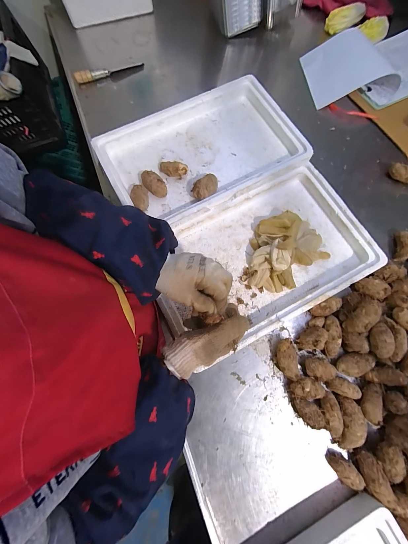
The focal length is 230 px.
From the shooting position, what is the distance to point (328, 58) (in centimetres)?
66.7

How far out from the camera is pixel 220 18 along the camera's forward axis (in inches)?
27.02

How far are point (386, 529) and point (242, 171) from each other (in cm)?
73.0

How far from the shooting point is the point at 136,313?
1.255 ft

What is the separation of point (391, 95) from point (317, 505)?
3.219 feet

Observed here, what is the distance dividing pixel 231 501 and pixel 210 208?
576 mm

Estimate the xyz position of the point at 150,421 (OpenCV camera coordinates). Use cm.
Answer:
(-6.6, 18.3, 27.8)

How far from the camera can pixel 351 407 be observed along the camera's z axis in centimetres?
42.7

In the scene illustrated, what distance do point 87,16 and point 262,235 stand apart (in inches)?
32.58

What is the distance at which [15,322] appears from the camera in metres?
0.163

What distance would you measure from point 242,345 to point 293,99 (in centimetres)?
69.8

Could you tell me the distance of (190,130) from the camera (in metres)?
0.603

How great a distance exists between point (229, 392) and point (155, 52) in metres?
0.973

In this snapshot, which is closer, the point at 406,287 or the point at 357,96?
the point at 406,287

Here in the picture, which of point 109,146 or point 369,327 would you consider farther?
point 109,146

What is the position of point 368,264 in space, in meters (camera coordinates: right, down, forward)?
(0.344, -0.015, 0.475)

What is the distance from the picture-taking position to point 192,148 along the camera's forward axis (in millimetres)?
589

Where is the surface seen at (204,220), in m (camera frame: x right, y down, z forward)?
(0.001, -0.118, 0.515)

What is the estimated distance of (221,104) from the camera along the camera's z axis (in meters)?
0.618

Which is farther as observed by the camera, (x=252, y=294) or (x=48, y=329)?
(x=252, y=294)

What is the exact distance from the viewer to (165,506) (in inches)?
40.80

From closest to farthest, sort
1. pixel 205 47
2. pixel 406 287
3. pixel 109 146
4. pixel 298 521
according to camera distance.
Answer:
pixel 298 521
pixel 406 287
pixel 109 146
pixel 205 47

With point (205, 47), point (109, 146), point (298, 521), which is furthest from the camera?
point (205, 47)
